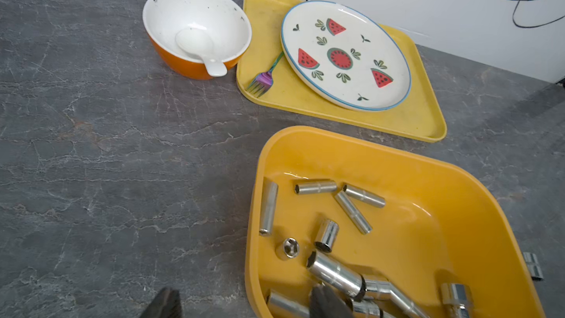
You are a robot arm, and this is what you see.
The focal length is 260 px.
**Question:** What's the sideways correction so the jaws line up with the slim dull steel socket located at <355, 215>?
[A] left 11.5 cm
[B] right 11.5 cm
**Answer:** B

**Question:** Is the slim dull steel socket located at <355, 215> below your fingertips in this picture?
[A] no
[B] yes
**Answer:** A

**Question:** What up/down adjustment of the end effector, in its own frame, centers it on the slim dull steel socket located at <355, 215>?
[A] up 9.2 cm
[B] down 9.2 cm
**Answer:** B

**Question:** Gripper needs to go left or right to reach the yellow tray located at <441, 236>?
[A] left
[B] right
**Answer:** B

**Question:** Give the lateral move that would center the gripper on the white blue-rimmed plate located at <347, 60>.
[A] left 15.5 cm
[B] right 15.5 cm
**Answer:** B

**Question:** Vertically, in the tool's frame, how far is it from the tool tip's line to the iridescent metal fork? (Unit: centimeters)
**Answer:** Up 0.8 cm

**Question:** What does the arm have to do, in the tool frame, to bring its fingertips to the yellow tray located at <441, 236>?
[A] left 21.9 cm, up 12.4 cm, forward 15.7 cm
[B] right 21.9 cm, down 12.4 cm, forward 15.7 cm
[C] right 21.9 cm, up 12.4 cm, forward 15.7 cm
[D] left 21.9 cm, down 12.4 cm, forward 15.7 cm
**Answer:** B

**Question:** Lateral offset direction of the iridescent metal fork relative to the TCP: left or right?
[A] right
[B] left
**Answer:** A

